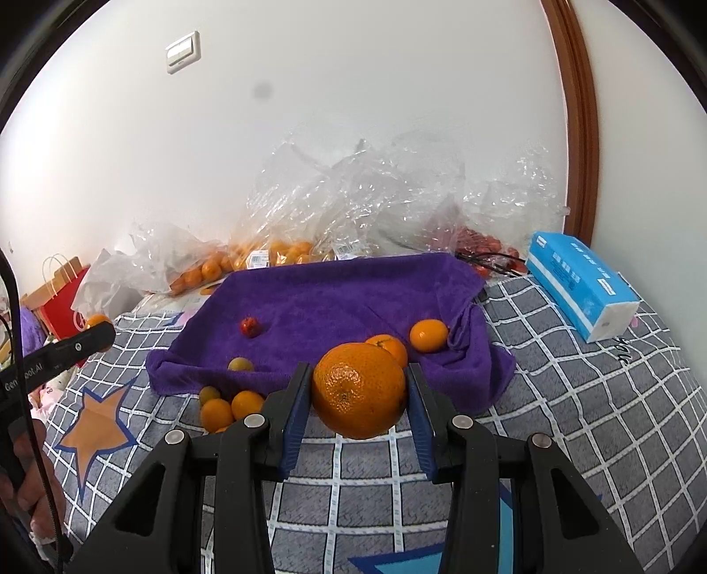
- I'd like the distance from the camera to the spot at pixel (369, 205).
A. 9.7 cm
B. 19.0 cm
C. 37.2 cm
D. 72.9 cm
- C. 37.2 cm
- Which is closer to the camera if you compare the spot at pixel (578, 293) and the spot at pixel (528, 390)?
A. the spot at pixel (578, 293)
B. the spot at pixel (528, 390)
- B. the spot at pixel (528, 390)
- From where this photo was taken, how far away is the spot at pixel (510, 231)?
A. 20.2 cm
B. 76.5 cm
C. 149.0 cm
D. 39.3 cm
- D. 39.3 cm
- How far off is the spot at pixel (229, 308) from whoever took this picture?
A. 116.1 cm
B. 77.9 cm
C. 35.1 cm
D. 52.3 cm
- C. 35.1 cm
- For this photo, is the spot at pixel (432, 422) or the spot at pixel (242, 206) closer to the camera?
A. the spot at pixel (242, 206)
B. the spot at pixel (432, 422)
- B. the spot at pixel (432, 422)
